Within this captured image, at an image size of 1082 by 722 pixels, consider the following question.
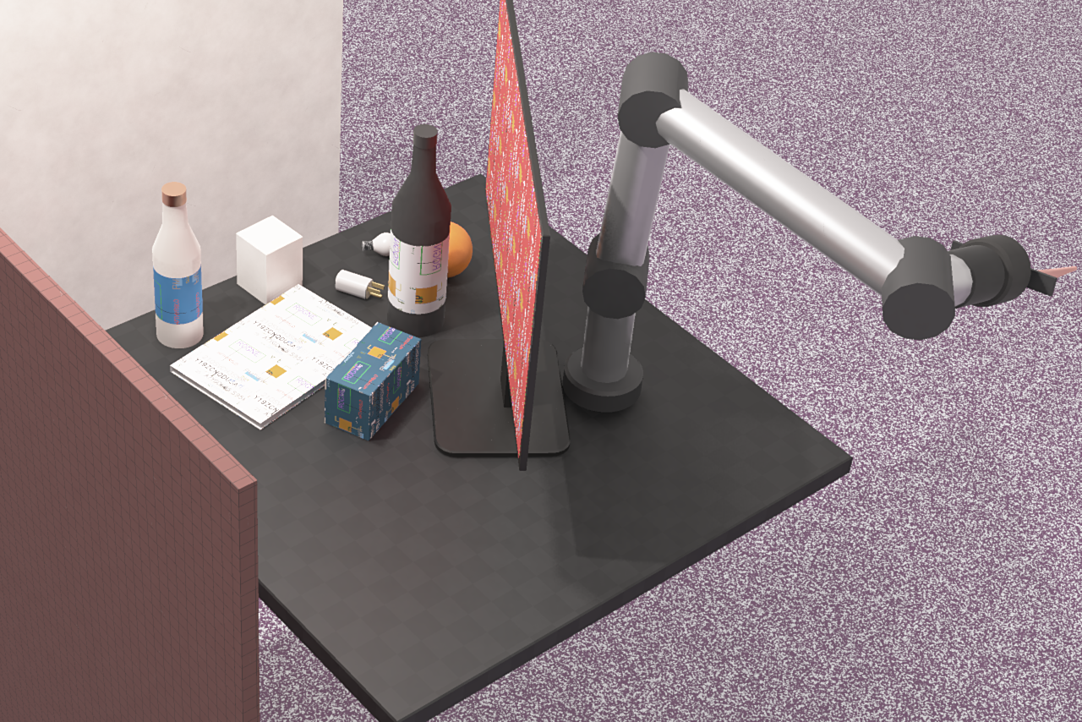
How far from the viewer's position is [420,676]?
90.36 inches

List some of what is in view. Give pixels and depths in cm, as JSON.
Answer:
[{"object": "box", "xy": [372, 380], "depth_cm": 255.2}, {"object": "charger", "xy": [357, 285], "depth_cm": 277.9}]

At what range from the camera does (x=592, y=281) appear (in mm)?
2530

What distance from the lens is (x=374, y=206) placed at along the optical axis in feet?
14.487

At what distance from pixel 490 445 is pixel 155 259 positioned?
1.578ft

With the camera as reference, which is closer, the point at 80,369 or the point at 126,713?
the point at 80,369

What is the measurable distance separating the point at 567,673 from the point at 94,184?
3.692 ft

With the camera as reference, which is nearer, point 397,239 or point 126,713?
point 126,713

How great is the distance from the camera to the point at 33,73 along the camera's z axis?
2856mm

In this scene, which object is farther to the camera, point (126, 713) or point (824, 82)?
point (824, 82)

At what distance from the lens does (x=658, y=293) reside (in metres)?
4.265

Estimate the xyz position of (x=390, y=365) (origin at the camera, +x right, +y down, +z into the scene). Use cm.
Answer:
(-18.6, 0.6, 257.7)

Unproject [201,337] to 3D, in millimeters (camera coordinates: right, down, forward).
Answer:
(-441, -30, 2703)

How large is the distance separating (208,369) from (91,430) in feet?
1.964

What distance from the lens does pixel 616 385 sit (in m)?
2.644

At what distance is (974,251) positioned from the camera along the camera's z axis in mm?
2315

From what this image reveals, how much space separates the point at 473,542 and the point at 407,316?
38.8 centimetres

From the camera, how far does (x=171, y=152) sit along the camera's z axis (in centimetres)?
310.7
